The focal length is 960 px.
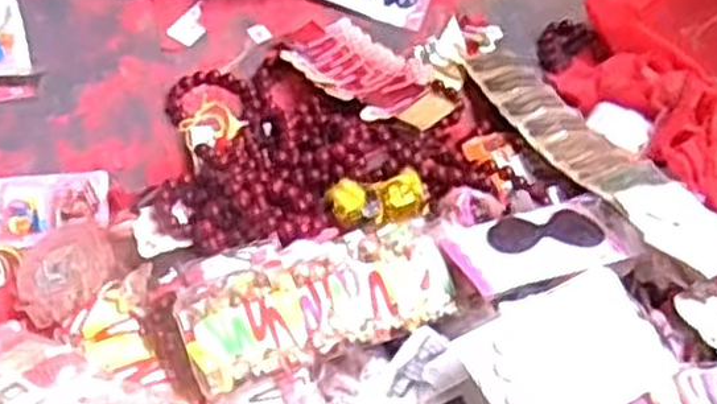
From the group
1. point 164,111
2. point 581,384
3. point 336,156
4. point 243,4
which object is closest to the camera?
point 581,384

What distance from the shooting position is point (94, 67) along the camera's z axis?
101.4 cm

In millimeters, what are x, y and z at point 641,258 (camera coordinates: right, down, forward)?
(230, 46, 799)

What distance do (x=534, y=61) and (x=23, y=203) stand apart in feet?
1.82

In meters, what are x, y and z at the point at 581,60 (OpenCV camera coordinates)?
(0.236, -0.150, 1.045)

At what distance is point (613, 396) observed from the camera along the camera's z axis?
71.3 cm

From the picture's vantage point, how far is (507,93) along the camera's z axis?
99.5 centimetres

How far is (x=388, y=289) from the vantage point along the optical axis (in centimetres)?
77.6

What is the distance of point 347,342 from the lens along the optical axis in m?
0.75

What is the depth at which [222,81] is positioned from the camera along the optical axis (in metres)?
1.00

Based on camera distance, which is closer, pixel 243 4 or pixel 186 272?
pixel 186 272

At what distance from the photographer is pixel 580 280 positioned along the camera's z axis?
0.77 metres

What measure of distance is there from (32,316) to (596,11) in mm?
644

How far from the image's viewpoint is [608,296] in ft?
2.51

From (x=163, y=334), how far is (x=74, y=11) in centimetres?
44.8

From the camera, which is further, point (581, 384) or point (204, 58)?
point (204, 58)

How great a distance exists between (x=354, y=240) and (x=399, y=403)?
14.2 cm

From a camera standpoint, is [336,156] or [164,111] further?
[164,111]

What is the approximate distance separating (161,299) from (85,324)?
6.7 cm

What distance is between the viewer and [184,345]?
0.76 m

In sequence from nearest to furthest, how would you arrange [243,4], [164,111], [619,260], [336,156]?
[619,260] < [336,156] < [164,111] < [243,4]

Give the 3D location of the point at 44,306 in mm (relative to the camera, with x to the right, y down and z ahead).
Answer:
(-274, 91, 818)

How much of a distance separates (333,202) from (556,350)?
240 mm
